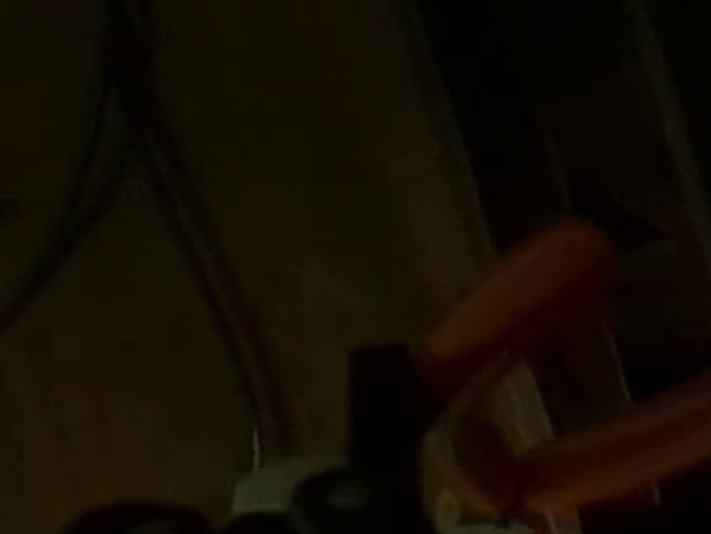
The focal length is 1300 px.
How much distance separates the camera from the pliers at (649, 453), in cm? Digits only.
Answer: 15.6
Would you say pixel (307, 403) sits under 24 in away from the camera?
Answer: yes
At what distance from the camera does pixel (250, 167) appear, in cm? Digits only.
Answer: 39.8
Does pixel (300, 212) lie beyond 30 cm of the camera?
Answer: yes
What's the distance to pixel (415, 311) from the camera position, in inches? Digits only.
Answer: 14.9
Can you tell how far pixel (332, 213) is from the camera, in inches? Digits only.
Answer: 15.2
